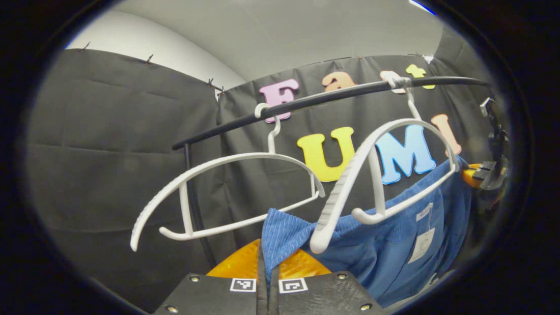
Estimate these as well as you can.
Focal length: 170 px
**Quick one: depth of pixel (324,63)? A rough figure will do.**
1016 mm

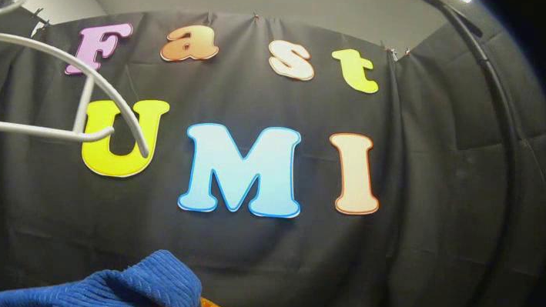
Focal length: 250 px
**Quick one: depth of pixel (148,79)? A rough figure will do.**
753 mm

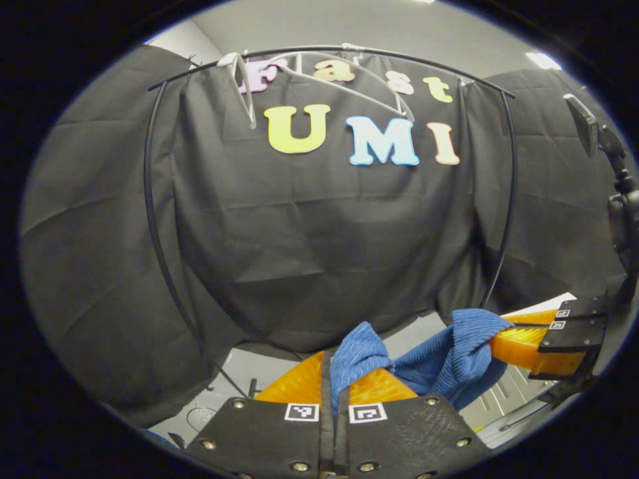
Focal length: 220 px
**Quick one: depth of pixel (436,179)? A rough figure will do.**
820 mm

